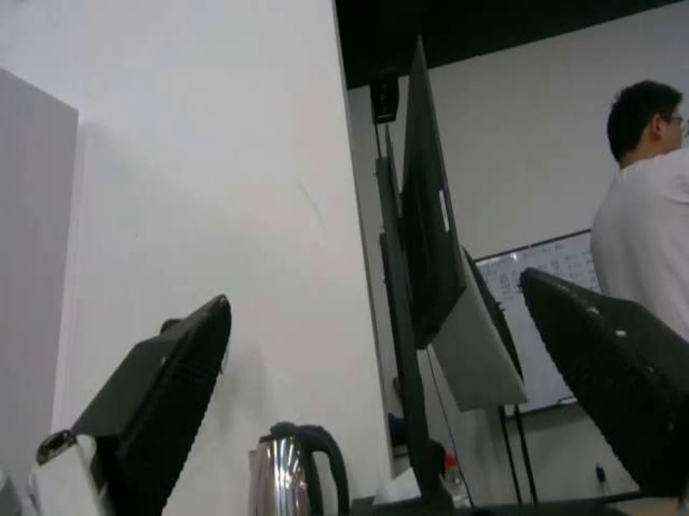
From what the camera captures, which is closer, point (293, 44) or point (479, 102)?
point (293, 44)

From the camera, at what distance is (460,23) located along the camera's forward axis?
11.875 ft

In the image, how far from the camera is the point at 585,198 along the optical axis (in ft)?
10.46

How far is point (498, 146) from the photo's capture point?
3.41m

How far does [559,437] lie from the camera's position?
8.479 ft

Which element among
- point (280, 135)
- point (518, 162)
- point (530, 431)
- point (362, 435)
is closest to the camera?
point (362, 435)

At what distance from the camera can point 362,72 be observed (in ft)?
11.89

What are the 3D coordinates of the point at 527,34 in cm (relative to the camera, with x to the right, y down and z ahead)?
(188.8, -175.5, 359.7)

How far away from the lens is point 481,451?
2.67 metres

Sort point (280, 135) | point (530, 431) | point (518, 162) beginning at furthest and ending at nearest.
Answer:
point (518, 162), point (530, 431), point (280, 135)

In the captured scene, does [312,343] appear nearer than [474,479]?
Yes

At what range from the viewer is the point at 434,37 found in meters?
3.64

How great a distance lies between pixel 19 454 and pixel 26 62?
0.99 meters

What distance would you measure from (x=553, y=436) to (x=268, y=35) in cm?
278.4

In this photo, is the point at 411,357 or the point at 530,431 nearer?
the point at 411,357

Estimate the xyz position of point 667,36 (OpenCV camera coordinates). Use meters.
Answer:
(3.177, -1.655, 3.433)

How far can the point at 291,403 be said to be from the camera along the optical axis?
86.9cm

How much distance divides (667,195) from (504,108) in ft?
9.04

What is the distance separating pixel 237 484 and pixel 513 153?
3.38m

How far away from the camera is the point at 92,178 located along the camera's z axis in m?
1.07

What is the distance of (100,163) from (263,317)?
0.66 meters

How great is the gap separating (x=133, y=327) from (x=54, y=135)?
0.50m

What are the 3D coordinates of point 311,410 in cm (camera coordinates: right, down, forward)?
(-8.3, 27.7, 86.0)
